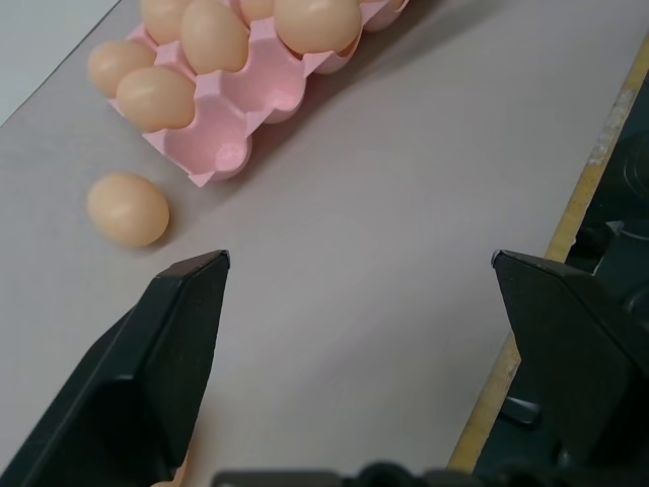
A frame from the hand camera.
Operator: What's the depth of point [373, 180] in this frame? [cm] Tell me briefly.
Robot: The depth is 21.6 centimeters.
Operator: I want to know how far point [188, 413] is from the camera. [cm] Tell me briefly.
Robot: Somewhere near 7.3 centimeters.
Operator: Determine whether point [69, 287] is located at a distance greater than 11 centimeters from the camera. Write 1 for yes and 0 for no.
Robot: 1
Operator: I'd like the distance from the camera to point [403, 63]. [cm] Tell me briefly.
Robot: That's 24.2 centimeters.
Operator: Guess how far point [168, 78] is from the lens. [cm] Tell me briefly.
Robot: Approximately 22.6 centimeters.
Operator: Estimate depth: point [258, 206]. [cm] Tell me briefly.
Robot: About 22.6 centimeters from the camera.
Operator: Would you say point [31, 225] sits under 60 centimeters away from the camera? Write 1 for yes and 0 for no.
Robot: 1
